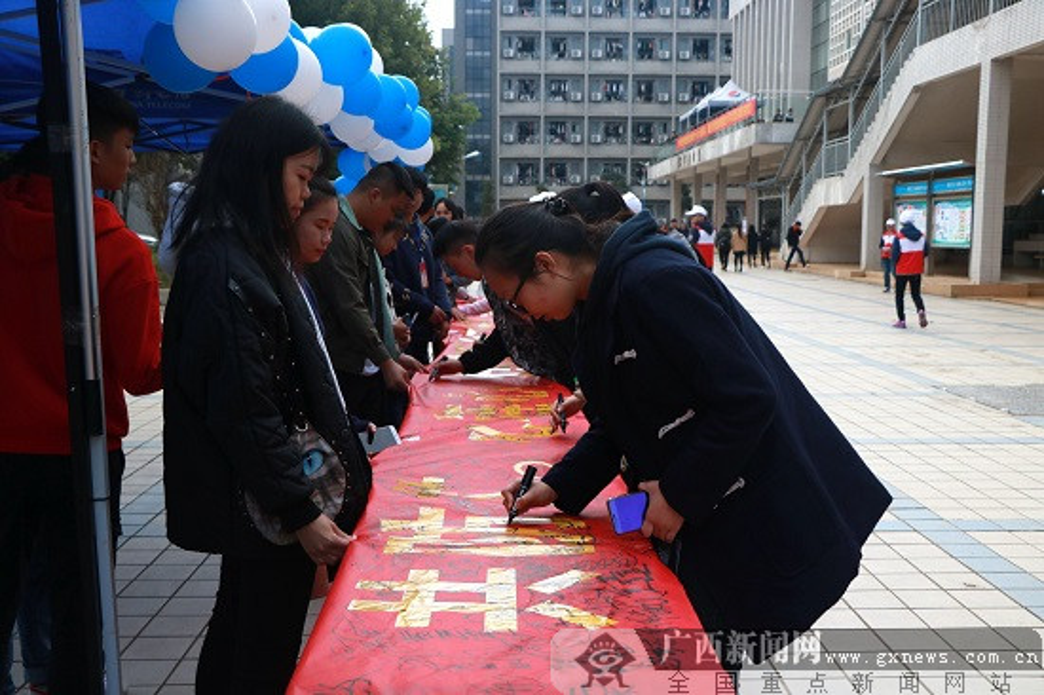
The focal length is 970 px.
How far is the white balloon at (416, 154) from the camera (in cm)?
795.3
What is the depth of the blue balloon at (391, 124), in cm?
694.9
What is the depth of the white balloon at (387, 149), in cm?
717.6
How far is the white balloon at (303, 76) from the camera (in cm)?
478.9
